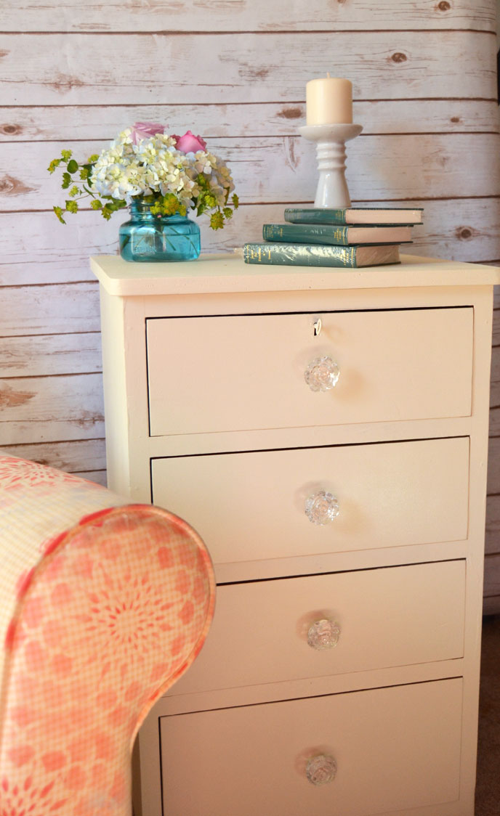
For this image, is the top drawer near (x=282, y=356) less than 10 ft away from the camera? Return JSON. Answer: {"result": true}
What distance separates the cream pillar candle near (x=328, y=101) from the camera, in feet? Return JSON. Answer: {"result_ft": 6.0}
The white candle holder near (x=331, y=162): less than 4.3 ft from camera? Return JSON. Answer: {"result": false}
How far is it from the teal book near (x=321, y=255) over to the flower bouquet near (x=151, y=188), in feet? Return JSON. Answer: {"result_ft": 0.9}
How much more depth does the turquoise glass vase near (x=158, y=236) have than the spot at (x=30, y=681), in feet? Return JSON. Answer: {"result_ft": 1.8}
Give me the range from the camera to the flower bouquet near (x=151, y=188). I need it in feet. Return JSON. Answer: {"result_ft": 5.6}
How far away does the teal book near (x=321, y=255) sit from the point where this was shot, in feet? Return JSON. Answer: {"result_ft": 5.3}
Range to the spot at (x=250, y=543), in feet? Return JSON. Answer: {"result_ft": 5.3}
